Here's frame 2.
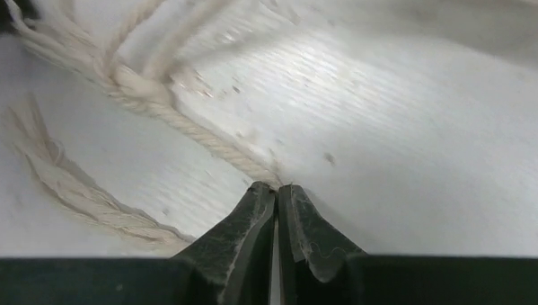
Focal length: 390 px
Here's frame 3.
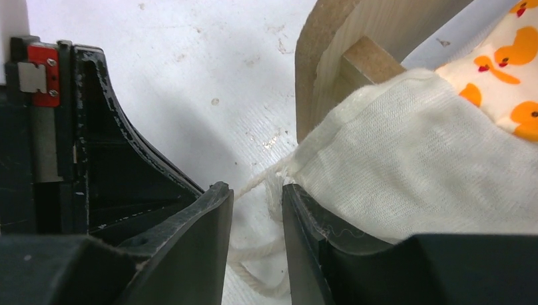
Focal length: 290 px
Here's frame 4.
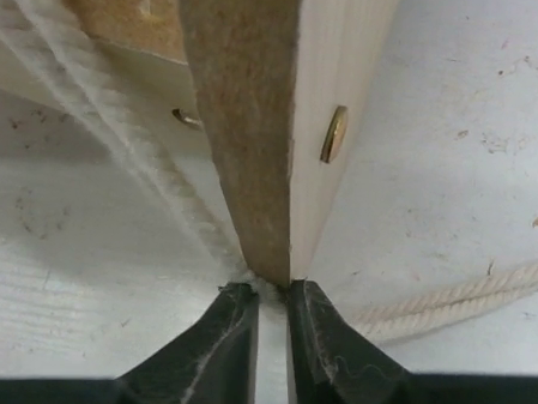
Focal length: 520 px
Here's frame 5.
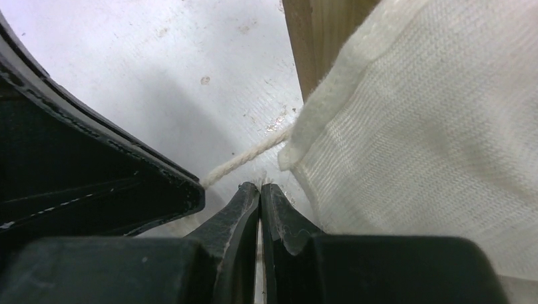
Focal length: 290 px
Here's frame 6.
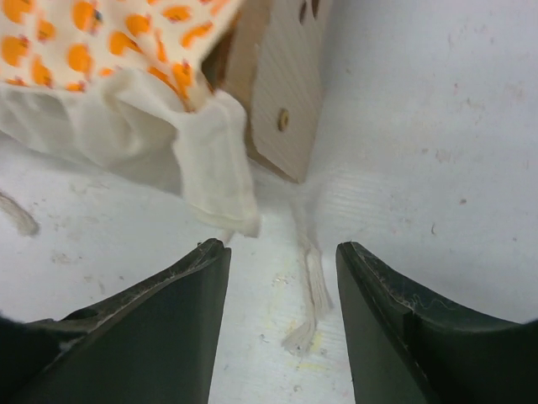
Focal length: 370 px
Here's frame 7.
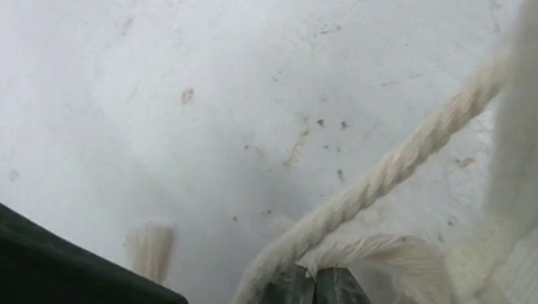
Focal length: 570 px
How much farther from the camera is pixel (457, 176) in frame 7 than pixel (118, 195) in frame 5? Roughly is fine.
5 centimeters
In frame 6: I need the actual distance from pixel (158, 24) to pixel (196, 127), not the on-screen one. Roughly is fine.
6 centimeters
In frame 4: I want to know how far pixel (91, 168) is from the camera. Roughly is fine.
21 centimeters
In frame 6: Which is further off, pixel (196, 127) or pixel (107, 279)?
Pixel (107, 279)
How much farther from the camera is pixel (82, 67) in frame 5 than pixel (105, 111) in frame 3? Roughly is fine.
11 centimeters
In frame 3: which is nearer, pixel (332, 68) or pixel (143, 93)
Pixel (332, 68)
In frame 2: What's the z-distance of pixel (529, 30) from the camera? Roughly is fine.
14 centimeters
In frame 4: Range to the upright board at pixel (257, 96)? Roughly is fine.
6 centimeters
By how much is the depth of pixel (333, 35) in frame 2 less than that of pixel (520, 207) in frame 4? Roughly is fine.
5 centimeters
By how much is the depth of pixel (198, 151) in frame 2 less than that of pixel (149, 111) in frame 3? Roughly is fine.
9 centimeters
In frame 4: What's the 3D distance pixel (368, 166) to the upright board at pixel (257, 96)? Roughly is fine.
15 centimeters
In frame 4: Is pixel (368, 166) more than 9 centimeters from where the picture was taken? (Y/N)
Y
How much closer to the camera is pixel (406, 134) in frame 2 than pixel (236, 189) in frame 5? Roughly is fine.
4 centimeters
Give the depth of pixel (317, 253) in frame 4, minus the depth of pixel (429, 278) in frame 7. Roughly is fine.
4 centimeters
